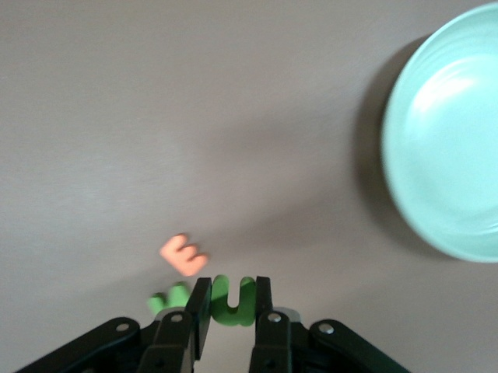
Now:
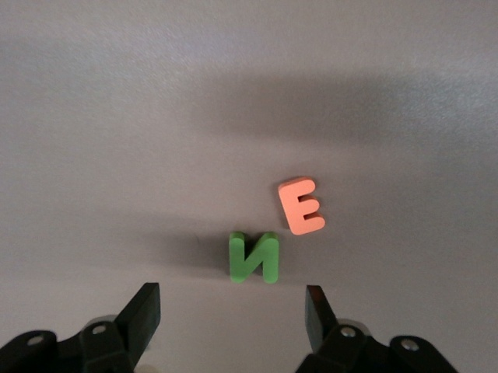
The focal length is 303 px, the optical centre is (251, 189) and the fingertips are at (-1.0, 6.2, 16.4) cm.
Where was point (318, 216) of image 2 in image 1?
[199, 256]
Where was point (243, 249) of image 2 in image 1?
[161, 302]
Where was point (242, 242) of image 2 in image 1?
[159, 298]
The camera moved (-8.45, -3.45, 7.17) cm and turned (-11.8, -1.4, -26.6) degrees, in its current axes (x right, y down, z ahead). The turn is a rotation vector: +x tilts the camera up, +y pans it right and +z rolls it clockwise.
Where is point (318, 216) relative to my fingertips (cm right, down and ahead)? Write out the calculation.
In image 1: (199, 256)
Lens distortion: small
With the camera's turn undone = (199, 256) rotated by (11.8, 1.4, 26.6) degrees = (197, 167)
Shift in x = 197 - 318 = -121 px
Pixels from centre = 197 - 251 = -54 px
Depth = (focal length * move right - pixels from centre * move ahead) / shift = (303 * (-8.45) - (-54) * 7.17) / (-121) = (-2560.35 - (-387.18)) / (-121) = -2173.17 / (-121) = 18.0 cm
Right of the camera = (x - centre x) * depth / focal length = (318 - 251) * 18.0 / 303 = 4.0 cm
Down from the camera = (y - centre y) * depth / focal length = (216 - 189) * 18.0 / 303 = 1.6 cm
Offset = (right, down, depth) - fingertips = (4.0, 1.6, 18.0) - (-1.0, 6.2, 16.4) = (5.0, -4.6, 1.6) cm
Between the fingers? no
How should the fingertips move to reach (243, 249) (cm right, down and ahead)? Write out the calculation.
In image 1: (161, 302)
Lens distortion: small
With the camera's turn undone = (161, 302) rotated by (11.8, 1.4, 26.6) degrees = (147, 189)
Shift in x = 147 - 243 = -96 px
Pixels from centre = 147 - 251 = -104 px
Depth = (focal length * move right - pixels from centre * move ahead) / shift = (303 * (-8.45) - (-104) * 7.17) / (-96) = (-2560.35 - (-745.68)) / (-96) = -1814.67 / (-96) = 18.9 cm
Right of the camera = (x - centre x) * depth / focal length = (243 - 251) * 18.9 / 303 = -0.5 cm
Down from the camera = (y - centre y) * depth / focal length = (249 - 189) * 18.9 / 303 = 3.7 cm
Offset = (right, down, depth) - fingertips = (-0.5, 3.7, 18.9) - (-1.0, 6.2, 16.4) = (0.5, -2.5, 2.5) cm
Between the fingers? no
